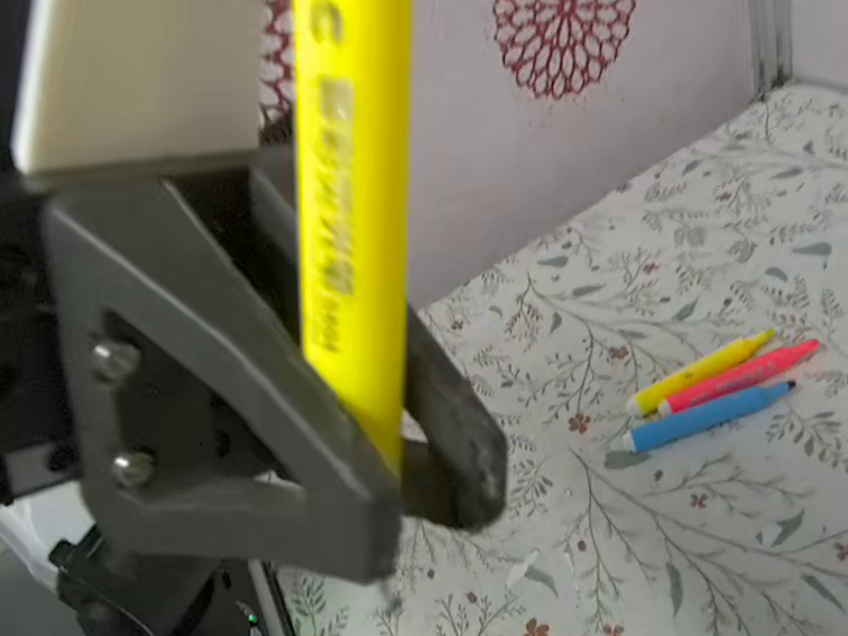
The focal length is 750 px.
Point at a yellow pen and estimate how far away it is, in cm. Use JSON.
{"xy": [355, 146], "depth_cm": 9.5}
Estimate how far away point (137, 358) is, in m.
0.13
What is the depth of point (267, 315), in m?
0.12
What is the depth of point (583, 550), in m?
0.48
